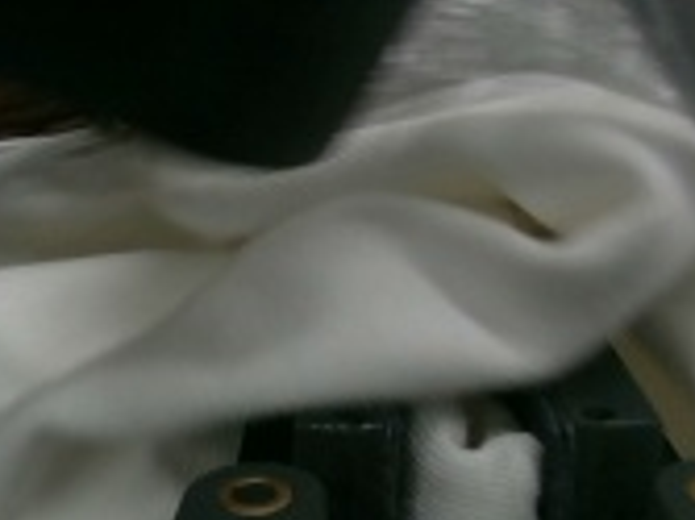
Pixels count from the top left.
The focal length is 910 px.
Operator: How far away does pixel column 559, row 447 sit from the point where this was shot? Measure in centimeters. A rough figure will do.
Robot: 8
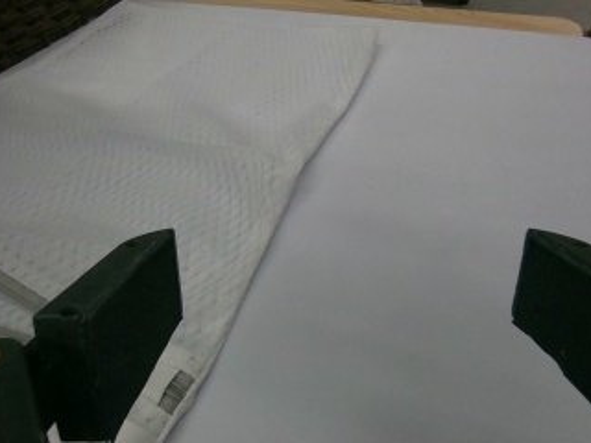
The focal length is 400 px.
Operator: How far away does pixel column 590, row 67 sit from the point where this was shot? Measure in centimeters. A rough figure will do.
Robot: 28
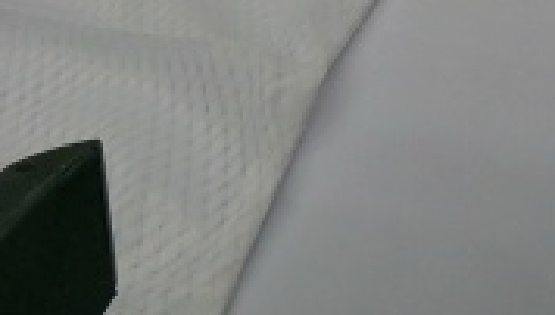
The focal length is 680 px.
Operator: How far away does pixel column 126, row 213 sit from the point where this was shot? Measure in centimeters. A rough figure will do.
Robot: 21
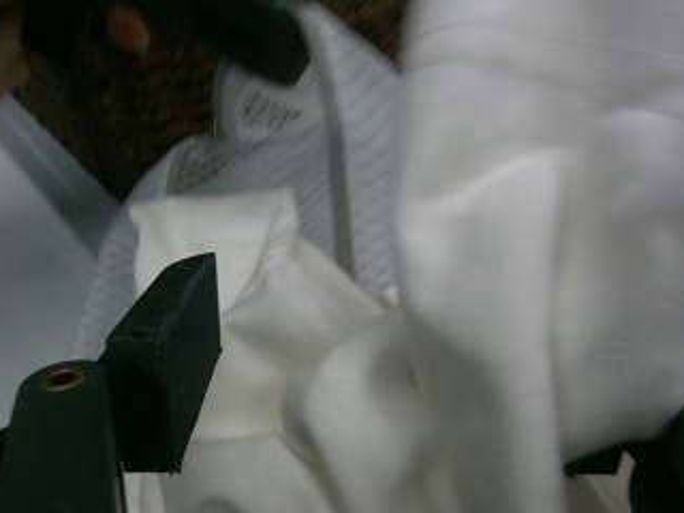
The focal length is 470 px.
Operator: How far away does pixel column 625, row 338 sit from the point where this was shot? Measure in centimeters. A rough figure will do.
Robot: 7
